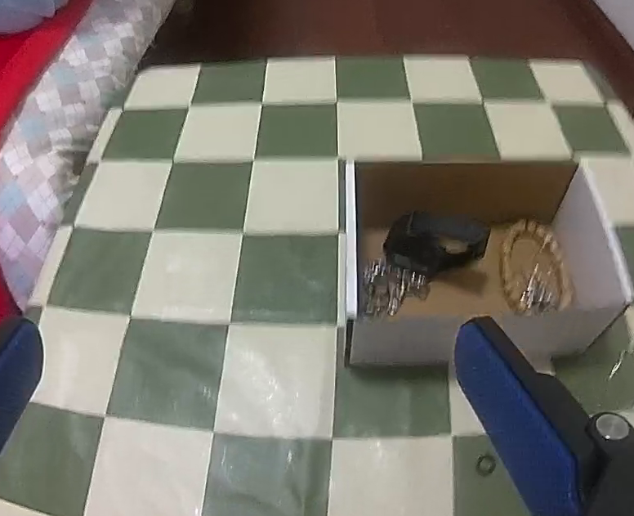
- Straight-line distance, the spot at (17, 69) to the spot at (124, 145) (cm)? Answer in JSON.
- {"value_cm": 18.4}
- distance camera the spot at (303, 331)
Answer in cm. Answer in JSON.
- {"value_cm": 34.9}
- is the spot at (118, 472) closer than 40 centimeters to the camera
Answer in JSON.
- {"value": true}
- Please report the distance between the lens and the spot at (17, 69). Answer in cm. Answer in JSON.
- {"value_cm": 47.0}
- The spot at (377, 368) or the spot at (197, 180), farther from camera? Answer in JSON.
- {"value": "spot at (197, 180)"}
